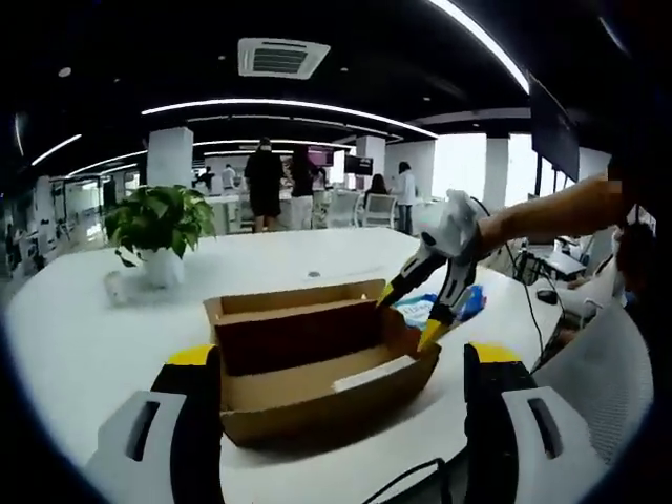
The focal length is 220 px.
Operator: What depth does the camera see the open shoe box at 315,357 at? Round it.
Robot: I'd say 35 cm.
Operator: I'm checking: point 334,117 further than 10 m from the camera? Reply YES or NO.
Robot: NO
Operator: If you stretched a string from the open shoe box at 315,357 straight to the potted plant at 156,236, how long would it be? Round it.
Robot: approx 48 cm
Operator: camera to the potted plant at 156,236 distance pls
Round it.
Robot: Approximately 41 cm.
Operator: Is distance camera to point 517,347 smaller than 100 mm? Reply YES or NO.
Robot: NO
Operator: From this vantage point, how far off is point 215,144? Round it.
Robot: It's roughly 523 cm from the lens.
